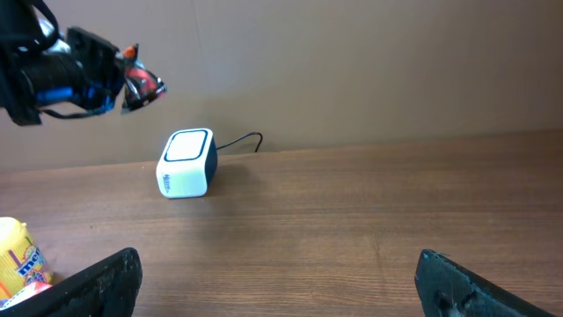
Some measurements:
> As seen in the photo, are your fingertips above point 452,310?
yes
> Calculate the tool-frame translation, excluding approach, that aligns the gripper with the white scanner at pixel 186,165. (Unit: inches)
6 in left and 6 in down
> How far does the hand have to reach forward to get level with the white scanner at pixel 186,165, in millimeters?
367 mm
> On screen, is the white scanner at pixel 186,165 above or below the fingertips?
above
